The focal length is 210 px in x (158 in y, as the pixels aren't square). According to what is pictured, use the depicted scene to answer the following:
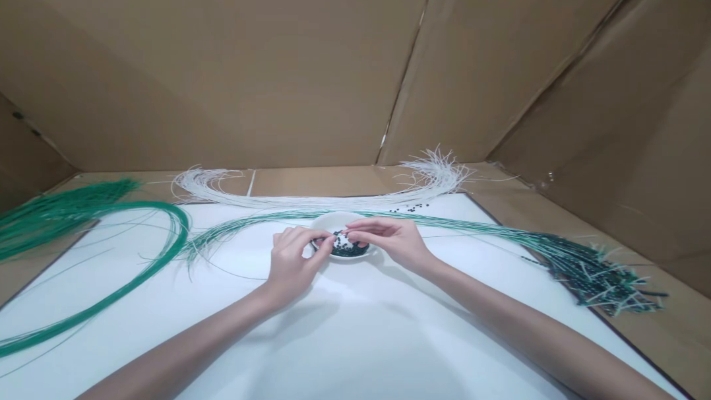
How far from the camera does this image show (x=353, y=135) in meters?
1.161

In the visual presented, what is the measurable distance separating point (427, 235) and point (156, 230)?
1.623ft

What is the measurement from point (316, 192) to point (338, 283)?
96.5 centimetres

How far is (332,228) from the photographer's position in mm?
337

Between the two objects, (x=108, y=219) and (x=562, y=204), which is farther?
(x=562, y=204)

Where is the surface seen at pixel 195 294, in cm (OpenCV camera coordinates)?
(-22.2, 17.6, 25.3)

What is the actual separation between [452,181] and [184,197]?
61.6 centimetres

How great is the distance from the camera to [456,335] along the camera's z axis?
10.83 inches

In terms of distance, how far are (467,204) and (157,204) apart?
671 mm

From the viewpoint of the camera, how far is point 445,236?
40.8 centimetres

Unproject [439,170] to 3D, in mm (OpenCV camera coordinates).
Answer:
(204, -95, 565)

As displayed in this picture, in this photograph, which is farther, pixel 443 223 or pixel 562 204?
pixel 562 204

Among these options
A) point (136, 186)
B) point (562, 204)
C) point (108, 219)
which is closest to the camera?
point (108, 219)

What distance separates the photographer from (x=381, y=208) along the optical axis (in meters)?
0.463

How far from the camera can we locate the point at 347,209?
44.1 cm

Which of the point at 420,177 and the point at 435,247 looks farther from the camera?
the point at 420,177

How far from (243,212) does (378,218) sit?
28.0cm

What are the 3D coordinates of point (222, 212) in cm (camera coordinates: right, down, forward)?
(-27.0, 3.4, 38.3)

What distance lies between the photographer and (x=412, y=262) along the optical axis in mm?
252

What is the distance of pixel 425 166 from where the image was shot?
0.628m

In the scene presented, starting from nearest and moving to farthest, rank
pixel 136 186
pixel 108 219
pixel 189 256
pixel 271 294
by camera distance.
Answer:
pixel 271 294
pixel 189 256
pixel 108 219
pixel 136 186

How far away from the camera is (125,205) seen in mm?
355

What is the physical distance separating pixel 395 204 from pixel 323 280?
0.865 feet
